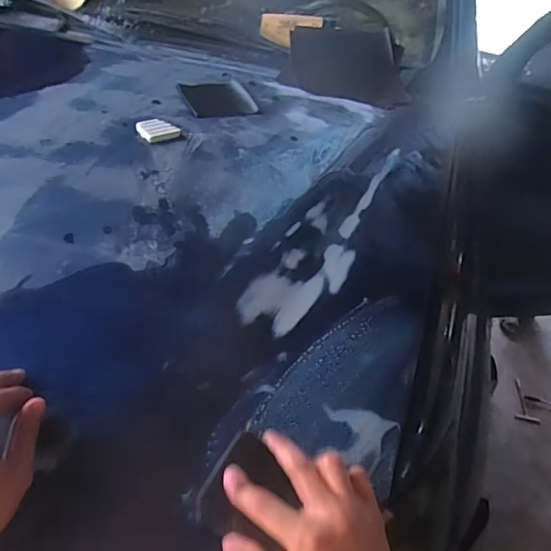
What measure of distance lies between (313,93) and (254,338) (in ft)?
2.030

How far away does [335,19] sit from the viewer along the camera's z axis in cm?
120.2

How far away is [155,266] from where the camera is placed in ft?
1.758

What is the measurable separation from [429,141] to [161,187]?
499mm

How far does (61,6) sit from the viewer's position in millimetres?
1232

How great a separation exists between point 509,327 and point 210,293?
2.151m

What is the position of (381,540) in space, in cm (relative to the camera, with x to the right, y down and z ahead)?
(8.1, 20.2, 36.6)

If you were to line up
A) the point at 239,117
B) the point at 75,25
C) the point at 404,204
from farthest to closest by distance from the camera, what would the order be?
the point at 75,25, the point at 239,117, the point at 404,204

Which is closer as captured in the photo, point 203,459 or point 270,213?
point 203,459

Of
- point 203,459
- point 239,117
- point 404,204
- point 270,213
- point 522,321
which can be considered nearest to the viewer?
point 203,459

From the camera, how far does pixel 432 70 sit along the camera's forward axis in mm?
1127

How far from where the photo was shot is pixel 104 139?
0.713m

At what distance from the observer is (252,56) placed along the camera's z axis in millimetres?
1091

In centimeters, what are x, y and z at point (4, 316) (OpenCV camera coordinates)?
(-26.8, 4.1, 47.7)

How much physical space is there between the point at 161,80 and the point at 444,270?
0.632 m

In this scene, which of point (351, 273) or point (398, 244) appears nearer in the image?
point (351, 273)

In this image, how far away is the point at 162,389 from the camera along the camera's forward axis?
447 millimetres

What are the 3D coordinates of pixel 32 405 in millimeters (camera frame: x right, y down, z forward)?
(-195, 105, 387)

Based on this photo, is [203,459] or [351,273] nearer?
[203,459]

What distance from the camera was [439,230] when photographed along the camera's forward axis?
2.294ft

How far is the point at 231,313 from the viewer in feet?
1.664

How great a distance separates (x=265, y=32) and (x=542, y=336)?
197.2cm

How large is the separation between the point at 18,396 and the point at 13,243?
217 millimetres
